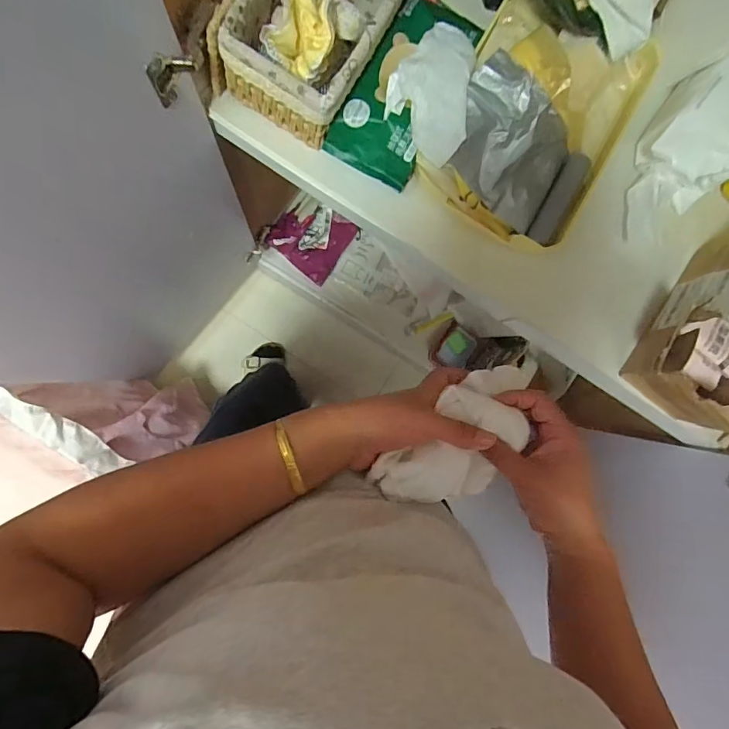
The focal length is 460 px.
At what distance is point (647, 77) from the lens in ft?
1.729

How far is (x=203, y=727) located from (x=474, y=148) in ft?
1.663

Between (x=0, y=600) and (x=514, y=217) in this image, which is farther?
(x=514, y=217)

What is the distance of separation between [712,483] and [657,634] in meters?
0.220

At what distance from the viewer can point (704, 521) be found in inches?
22.16

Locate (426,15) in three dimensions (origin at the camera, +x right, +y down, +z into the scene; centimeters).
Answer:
(6.7, -37.8, 49.3)

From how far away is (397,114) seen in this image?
1.556ft

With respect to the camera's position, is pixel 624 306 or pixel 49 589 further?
pixel 624 306

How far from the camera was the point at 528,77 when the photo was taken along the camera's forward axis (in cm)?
45.0

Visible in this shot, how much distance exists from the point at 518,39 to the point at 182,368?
1054 mm

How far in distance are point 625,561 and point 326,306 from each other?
32.63 inches

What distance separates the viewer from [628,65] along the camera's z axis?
54.7cm

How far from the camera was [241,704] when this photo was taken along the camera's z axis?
13.8 centimetres

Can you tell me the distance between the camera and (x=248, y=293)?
1230 mm

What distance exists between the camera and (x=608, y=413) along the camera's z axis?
3.055ft

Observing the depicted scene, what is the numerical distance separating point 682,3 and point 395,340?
79.5 cm

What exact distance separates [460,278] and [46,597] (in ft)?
1.683

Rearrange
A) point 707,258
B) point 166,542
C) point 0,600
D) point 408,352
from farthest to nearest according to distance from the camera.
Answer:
point 408,352
point 707,258
point 166,542
point 0,600

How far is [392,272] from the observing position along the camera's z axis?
3.775 feet

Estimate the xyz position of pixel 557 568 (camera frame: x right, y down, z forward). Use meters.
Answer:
(0.158, 0.167, 0.374)

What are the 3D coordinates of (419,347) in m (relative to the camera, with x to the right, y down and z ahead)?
(0.139, -0.044, 1.149)

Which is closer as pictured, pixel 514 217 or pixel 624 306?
pixel 514 217

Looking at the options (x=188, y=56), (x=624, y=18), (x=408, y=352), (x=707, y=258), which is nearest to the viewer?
(x=188, y=56)
